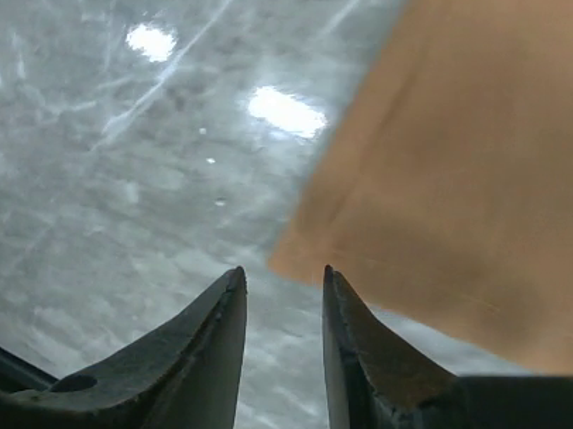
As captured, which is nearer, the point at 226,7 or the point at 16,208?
the point at 226,7

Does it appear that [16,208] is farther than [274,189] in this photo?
Yes

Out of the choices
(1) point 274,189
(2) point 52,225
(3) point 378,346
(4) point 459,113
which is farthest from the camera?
(2) point 52,225

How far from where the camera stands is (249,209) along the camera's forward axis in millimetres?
201

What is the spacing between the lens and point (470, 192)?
0.181 meters

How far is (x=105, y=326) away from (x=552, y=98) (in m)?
0.191

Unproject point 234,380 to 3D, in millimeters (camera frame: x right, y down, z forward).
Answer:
(-12, 38, 127)

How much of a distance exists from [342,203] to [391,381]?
0.120 meters

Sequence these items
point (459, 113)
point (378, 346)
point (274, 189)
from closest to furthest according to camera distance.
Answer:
point (378, 346) < point (459, 113) < point (274, 189)

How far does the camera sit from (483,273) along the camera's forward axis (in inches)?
7.47

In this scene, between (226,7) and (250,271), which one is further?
(250,271)

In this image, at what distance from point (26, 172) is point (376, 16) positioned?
14.4cm

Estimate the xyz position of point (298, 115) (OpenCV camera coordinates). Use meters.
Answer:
(0.004, -0.033, 0.185)

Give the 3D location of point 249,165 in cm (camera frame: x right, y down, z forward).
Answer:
(-1.3, -1.7, 19.5)

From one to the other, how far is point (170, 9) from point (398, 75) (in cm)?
7.7

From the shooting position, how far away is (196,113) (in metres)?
0.192

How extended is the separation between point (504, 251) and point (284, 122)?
86 millimetres

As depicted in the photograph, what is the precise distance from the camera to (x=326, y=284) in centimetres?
14.3

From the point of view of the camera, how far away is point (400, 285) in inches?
7.81

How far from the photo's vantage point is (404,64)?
17.1 centimetres

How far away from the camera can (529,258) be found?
0.184m

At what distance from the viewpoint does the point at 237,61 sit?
18.3cm

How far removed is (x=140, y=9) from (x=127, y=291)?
109mm
